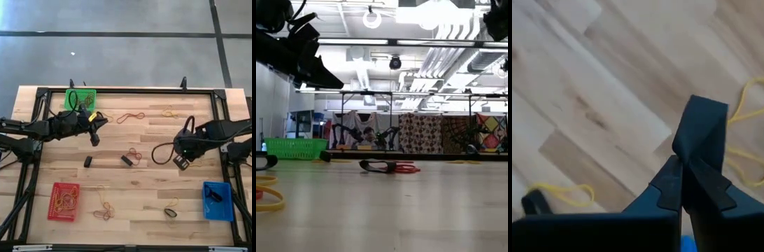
> Check if the surface at column 678, row 155 is closer to camera than the surface at column 520, row 142.
yes
> Give me the depth of the surface at column 758, row 129.
0.232 m
> More than 0.1 m between the camera and the surface at column 605, row 33?
yes
> How much distance separates the camera from the surface at column 734, row 183?
0.249 m
> Along the viewing direction, how far away is the surface at column 543, row 202?
0.297 m
> Work out how far the surface at column 541, row 66 is from the camera's viewpoint.
0.268 m
